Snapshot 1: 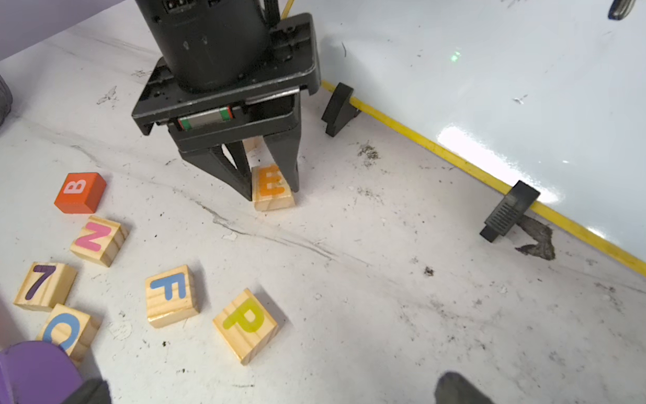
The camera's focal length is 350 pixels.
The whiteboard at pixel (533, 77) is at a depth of 0.237 m.
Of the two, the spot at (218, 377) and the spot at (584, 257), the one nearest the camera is the spot at (218, 377).
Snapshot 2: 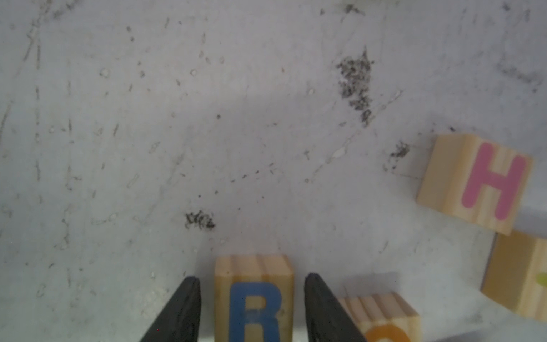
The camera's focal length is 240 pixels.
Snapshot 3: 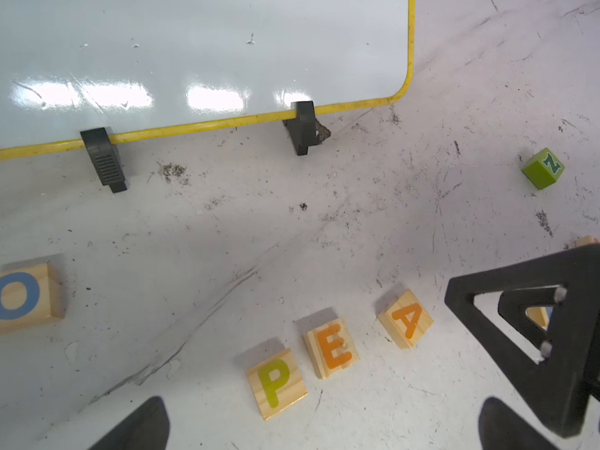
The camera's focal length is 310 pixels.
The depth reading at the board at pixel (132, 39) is 0.204 m.
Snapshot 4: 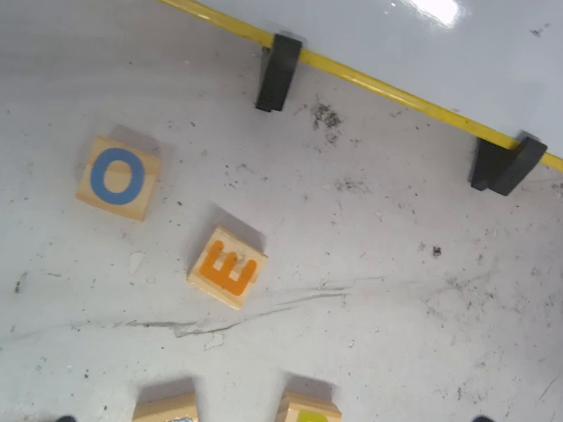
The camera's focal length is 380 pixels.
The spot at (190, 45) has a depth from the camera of 0.197 m.
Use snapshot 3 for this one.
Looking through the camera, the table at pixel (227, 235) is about 0.233 m away.
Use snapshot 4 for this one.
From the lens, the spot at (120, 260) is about 0.188 m away.
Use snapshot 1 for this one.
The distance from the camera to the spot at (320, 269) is 0.245 m.
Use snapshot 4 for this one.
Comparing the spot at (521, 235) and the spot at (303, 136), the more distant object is the spot at (521, 235).
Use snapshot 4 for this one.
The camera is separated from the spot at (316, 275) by 0.212 m.
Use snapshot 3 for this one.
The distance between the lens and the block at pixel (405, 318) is 0.222 m.
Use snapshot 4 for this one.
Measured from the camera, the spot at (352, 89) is 0.218 m away.
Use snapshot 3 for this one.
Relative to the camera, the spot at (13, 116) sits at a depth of 0.196 m.
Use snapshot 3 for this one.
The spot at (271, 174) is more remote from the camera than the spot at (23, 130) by 0.058 m.
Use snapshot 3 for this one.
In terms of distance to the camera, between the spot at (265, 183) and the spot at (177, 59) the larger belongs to the spot at (265, 183).
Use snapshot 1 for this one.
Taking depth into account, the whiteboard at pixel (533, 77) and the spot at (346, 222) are 0.142 m apart.
